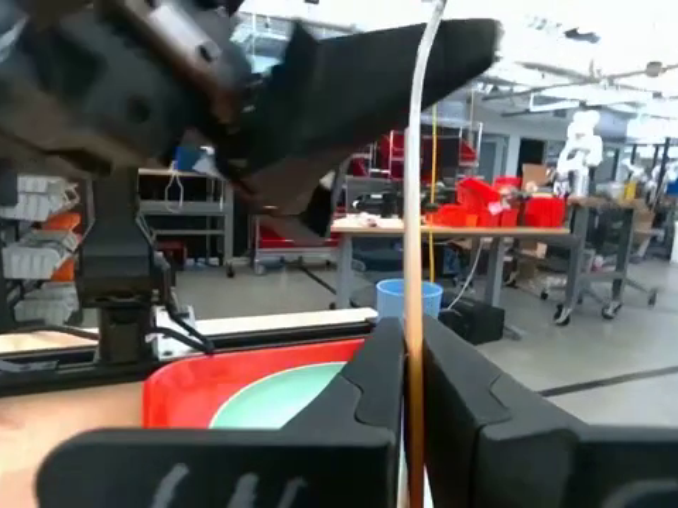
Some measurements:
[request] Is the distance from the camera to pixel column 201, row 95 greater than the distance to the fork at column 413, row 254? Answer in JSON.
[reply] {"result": true}
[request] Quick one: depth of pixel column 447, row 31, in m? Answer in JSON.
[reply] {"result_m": 0.106}
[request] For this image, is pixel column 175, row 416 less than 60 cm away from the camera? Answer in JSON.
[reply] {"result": true}
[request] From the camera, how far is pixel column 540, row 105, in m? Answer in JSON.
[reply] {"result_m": 5.243}
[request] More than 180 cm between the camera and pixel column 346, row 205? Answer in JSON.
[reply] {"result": true}
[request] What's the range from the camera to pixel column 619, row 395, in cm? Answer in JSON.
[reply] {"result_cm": 227.0}
